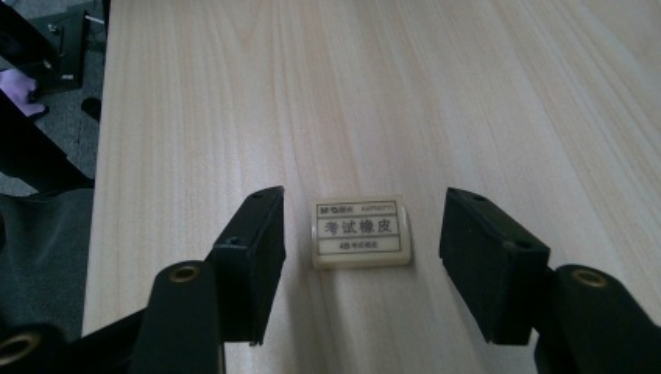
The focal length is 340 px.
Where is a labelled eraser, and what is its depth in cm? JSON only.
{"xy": [360, 237], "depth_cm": 11.2}
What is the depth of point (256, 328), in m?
0.073
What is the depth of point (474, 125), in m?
0.138
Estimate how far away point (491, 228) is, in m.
0.075
